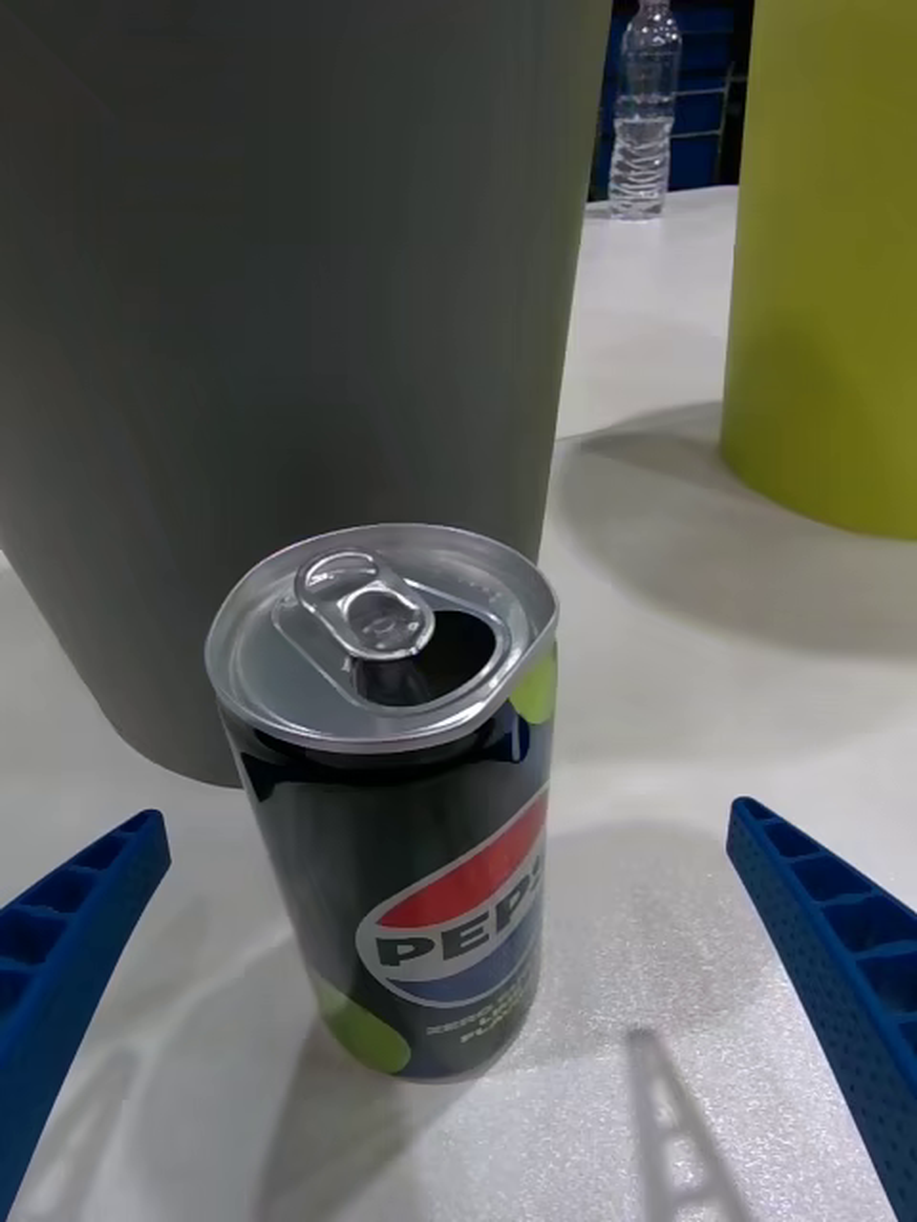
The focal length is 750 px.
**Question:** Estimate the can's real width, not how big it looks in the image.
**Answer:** Roughly 4.7 centimetres

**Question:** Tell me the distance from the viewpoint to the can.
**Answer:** Roughly 10.1 centimetres

